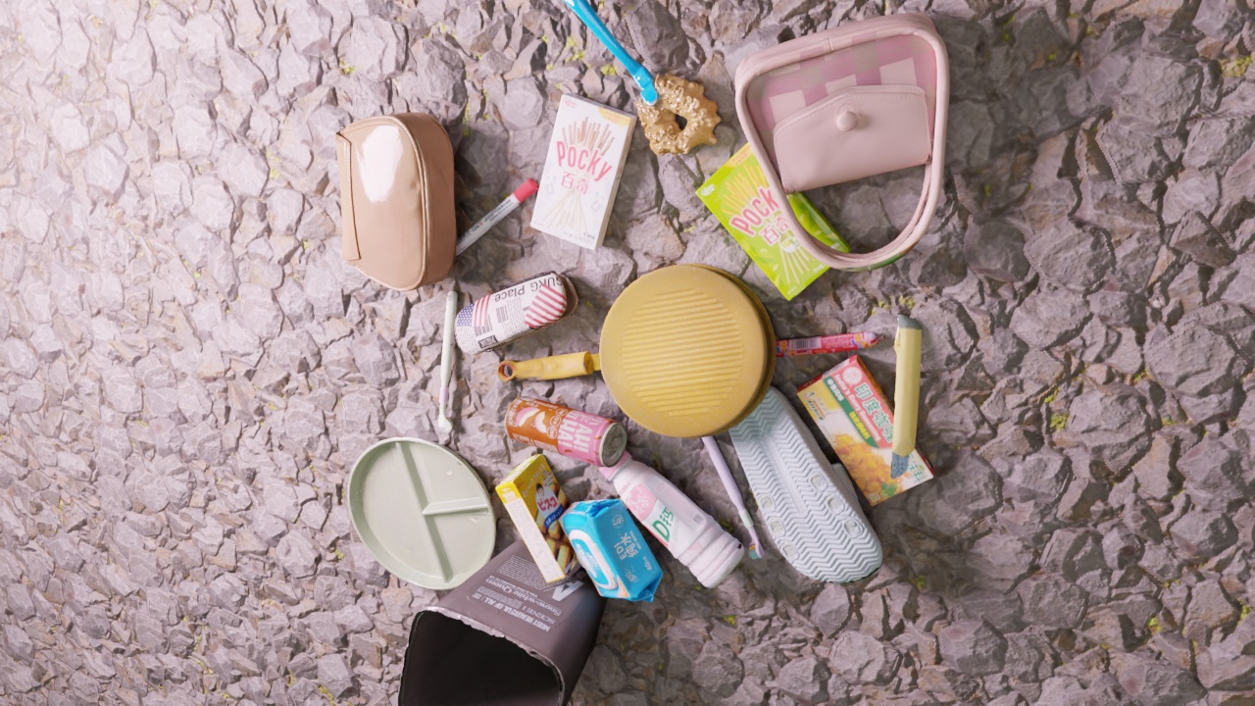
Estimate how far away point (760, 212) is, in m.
0.942
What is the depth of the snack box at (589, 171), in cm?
101.1
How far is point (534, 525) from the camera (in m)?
1.115
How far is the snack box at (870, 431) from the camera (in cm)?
99.1
